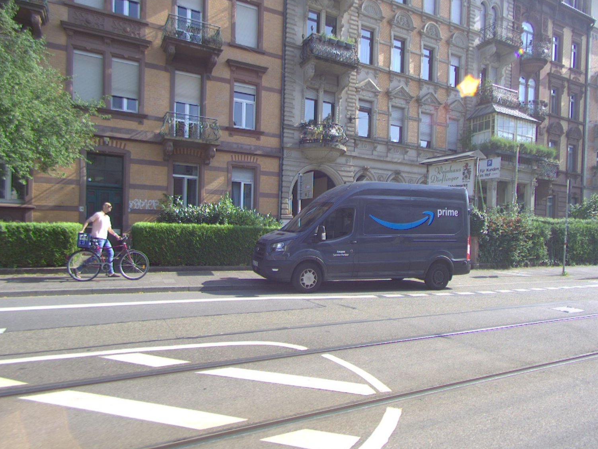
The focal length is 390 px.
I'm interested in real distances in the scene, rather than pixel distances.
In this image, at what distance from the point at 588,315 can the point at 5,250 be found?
12.9m

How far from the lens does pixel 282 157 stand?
18.5 meters

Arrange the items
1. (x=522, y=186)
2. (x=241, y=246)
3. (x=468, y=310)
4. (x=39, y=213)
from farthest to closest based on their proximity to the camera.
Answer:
(x=522, y=186) → (x=39, y=213) → (x=241, y=246) → (x=468, y=310)

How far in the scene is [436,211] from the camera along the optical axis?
33.6 ft

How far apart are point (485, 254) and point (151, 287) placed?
44.2ft

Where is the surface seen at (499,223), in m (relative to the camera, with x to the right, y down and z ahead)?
(8.36, -0.04, 16.53)

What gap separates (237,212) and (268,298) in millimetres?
8379

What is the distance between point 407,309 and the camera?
7.28 metres

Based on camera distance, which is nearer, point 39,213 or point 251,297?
point 251,297

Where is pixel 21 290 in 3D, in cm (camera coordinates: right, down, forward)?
(-551, 125, 765)

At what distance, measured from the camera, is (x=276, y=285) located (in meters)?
9.72

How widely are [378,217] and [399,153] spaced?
13.4 m

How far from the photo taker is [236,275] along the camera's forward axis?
10.8 meters

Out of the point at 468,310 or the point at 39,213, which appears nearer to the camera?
the point at 468,310

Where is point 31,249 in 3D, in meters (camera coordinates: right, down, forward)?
(-6.68, 0.60, 9.65)

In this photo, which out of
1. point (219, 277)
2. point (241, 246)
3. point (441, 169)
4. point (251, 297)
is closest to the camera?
point (251, 297)

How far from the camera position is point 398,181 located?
72.8ft

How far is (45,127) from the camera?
993cm

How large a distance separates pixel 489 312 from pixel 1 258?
11.1m

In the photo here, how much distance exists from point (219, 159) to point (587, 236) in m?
18.5

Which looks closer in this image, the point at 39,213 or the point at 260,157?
the point at 39,213

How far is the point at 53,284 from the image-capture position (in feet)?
26.6

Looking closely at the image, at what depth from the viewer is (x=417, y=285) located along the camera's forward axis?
1080 cm
